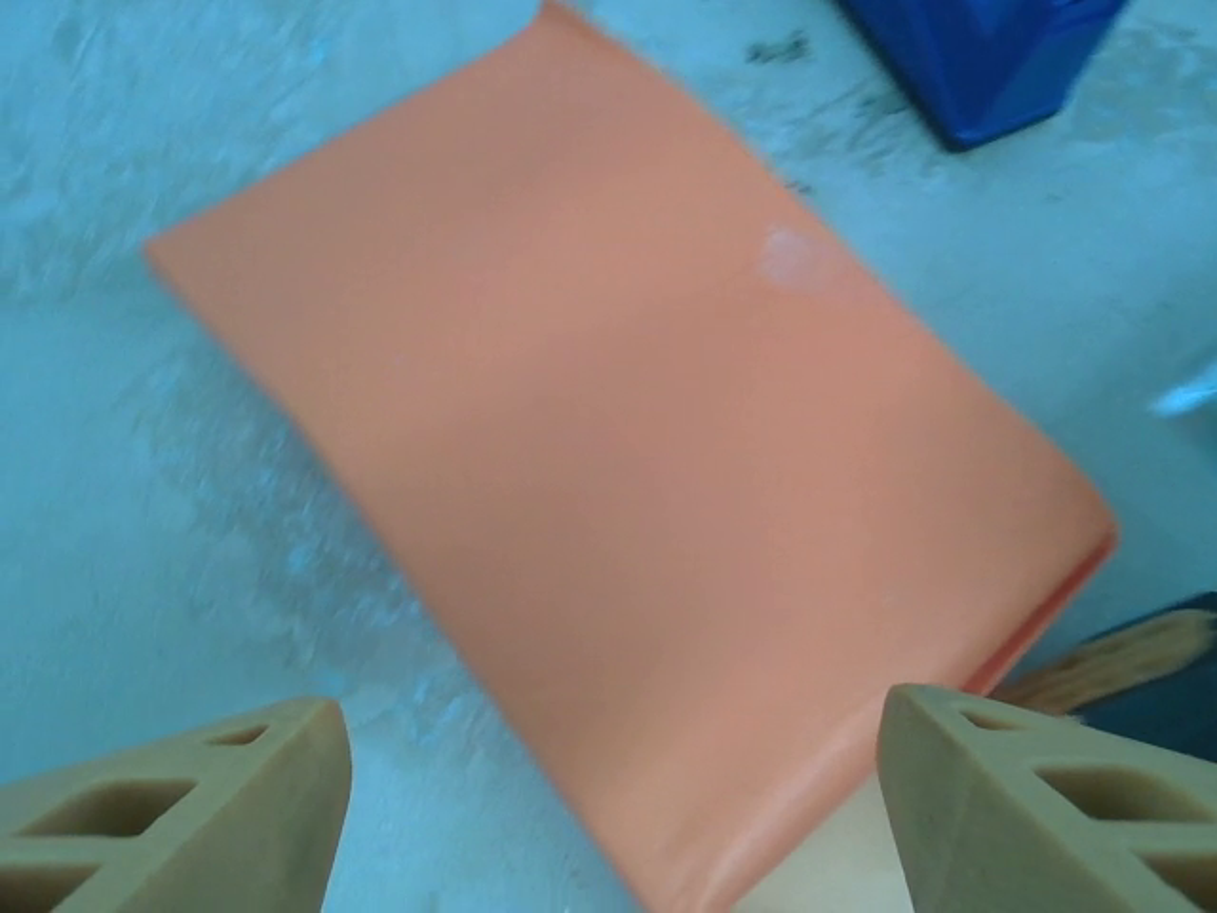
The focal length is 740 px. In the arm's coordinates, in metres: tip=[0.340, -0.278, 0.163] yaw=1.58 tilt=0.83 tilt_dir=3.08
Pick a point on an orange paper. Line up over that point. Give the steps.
Orange paper: pixel (695, 493)
Going straight down, the gripper lands at: (578, 730)
Error right in the image ≈ 0.026 m
Error up in the image ≈ 0.054 m
Image right, in the arm's axes = (cos(yaw), sin(yaw)) = (cos(1.58), sin(1.58)) = (-0.009, 1.000)
Image up, in the arm's axes = (-sin(yaw), cos(yaw)) = (-1.000, -0.009)
Move = error right * image right + error up * image up = 0.026 * (-0.009, 1.000) + 0.054 * (-1.000, -0.009) = (-0.054, 0.026) m
New position = tip + move = (0.340, -0.278) + (-0.054, 0.026) = (0.286, -0.252) m
Length of the move = sqrt((-0.054)^2 + 0.026^2) = 0.060 m
Lined up to begin with (within 0.02 m)? 0.060 >= 0.02, so no
